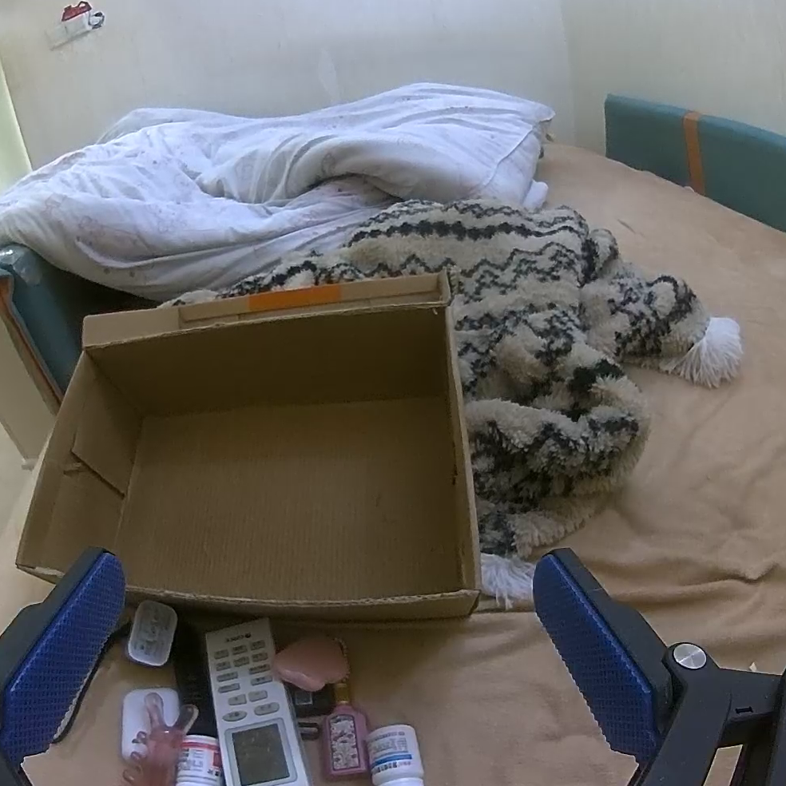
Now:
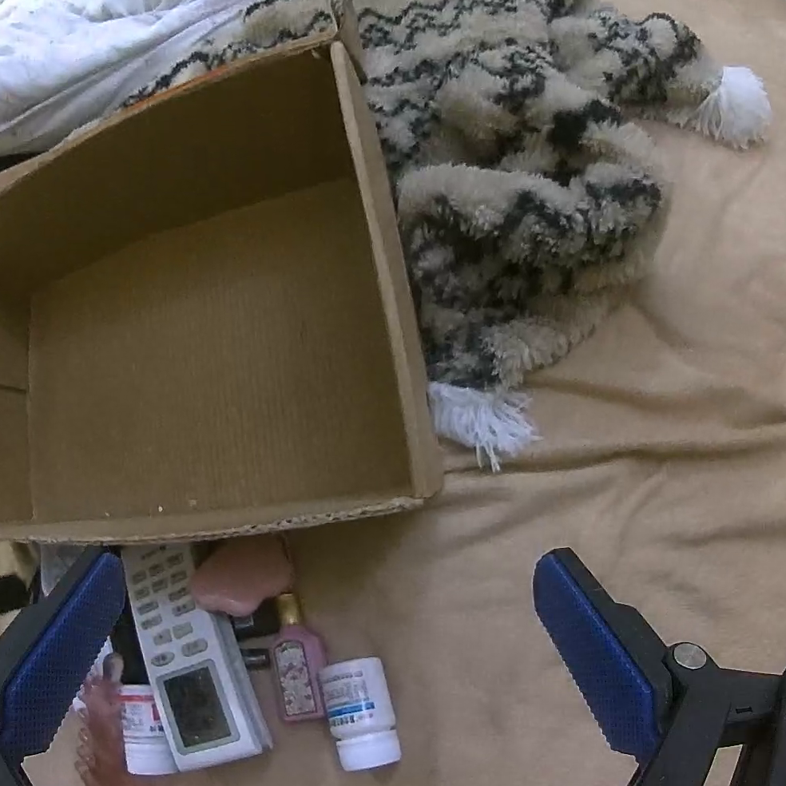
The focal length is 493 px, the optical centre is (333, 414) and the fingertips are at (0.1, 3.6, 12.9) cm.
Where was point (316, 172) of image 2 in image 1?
[406, 390]
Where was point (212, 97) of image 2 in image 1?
[349, 324]
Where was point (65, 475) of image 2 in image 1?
[151, 568]
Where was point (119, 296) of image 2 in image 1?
[229, 445]
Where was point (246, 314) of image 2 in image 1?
[335, 479]
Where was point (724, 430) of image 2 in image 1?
[673, 587]
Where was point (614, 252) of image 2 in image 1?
[603, 466]
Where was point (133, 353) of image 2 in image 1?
[235, 490]
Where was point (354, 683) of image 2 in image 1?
[397, 739]
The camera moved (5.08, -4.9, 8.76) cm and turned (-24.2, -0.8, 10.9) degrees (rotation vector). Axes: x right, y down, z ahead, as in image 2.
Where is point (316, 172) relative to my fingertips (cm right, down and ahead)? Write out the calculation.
Same point in image 1: (406, 390)
Lens distortion: large, but it mostly cancels out here
Without the rotation = (406, 390) rotated by (24.2, 0.8, -10.9) degrees = (394, 147)
Parallax in x = 394 - 316 = 78 px
Pixels from centre = 394 - 333 = 61 px
Depth = (focal length × move right - pixels from centre × move ahead) / parallax = (493 × 5.08 - 61 × 8.76) / 78 = (2504.44 - 534.36) / 78 = 1970.08 / 78 = 25.3 cm
Right of the camera ≈ -0.9 cm
Down from the camera ≈ -13.6 cm
Offset = (right, down, depth) - fingertips = (-0.9, -13.6, 25.3) - (0.1, 3.6, 12.9) = (-1.0, -17.2, 12.4) cm
Between the fingers? no
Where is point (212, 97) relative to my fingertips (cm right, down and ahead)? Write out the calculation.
Same point in image 1: (349, 324)
Lens distortion: too large to triangulate
Depth by eye ≈ 18.0 cm
Right of the camera ≈ -5.3 cm
Down from the camera ≈ -14.0 cm
Offset = (right, down, depth) - fingertips = (-5.3, -14.0, 18.0) - (0.1, 3.6, 12.9) = (-5.4, -17.6, 5.1) cm
Between the fingers? no
